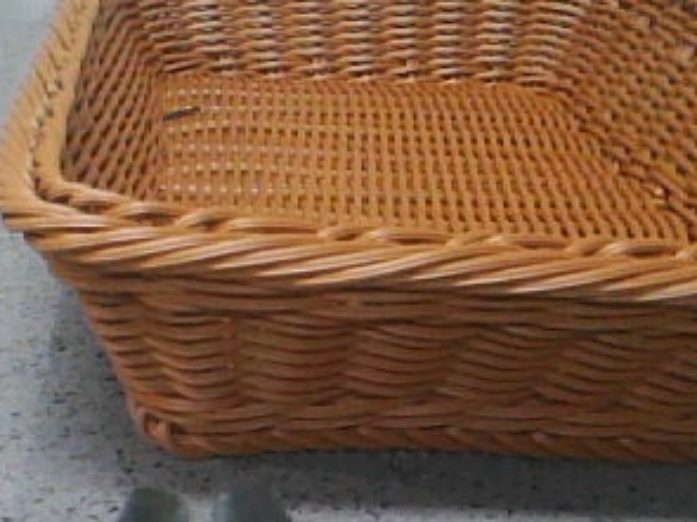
Depth reading at the brown wicker basket at [457, 246]?
(a) 35.3 cm
(b) 8.6 cm
(c) 13.8 cm
(d) 22.1 cm
=> d
From the camera, how far is the spot at [350, 175]?
(a) 89.1 cm
(b) 41.6 cm
(c) 190.7 cm
=> b
the depth at the spot at [90, 263]?
(a) 30.1 cm
(b) 14.9 cm
(c) 21.2 cm
=> c
What's the z-distance of the spot at [398, 235] from the camera?
(a) 11.6 cm
(b) 42.4 cm
(c) 81.0 cm
(d) 22.2 cm
=> d
What's the depth of the spot at [98, 194] in this frame?
(a) 35.0 cm
(b) 13.4 cm
(c) 21.7 cm
=> c
Tell me the distance from the viewpoint to the spot at [72, 232].
(a) 21.3 cm
(b) 11.6 cm
(c) 39.0 cm
=> a
Can you measure the brown wicker basket at [457, 246] to the spot at [350, 175]?
(a) 19.9 cm
(b) 37.3 cm
=> a
If I'm looking through this camera, how far away is the spot at [667, 289]?
(a) 53.9 cm
(b) 34.8 cm
(c) 22.4 cm
=> c
